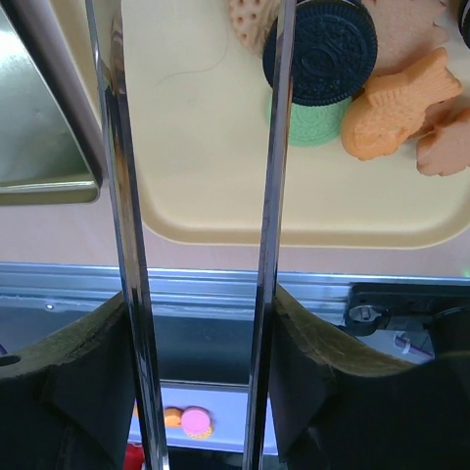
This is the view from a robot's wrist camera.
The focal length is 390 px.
An instruction says 'move ___ from the black cookie located at column 336, row 48 to reach the orange cookie located at column 462, row 144' in the camera's view. Which word would make it wrong, left or right?
Answer: left
Moving leftward in the image from the orange cookie located at column 462, row 144, is the gripper heading toward or away from the black cookie located at column 336, row 48?
Answer: toward
